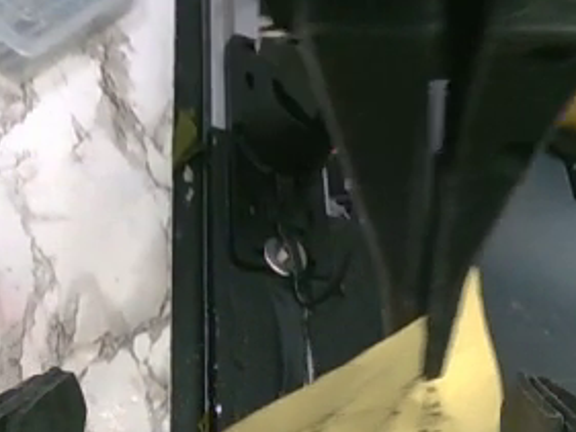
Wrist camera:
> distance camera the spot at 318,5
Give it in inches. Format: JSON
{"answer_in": 5.0}
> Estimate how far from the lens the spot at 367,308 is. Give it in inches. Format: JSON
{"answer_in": 21.4}
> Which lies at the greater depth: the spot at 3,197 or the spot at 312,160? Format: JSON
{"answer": "spot at 312,160"}
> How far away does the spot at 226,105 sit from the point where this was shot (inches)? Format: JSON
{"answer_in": 23.1}
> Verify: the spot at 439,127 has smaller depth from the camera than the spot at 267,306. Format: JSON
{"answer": true}
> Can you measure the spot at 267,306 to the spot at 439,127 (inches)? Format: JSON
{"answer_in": 14.2}
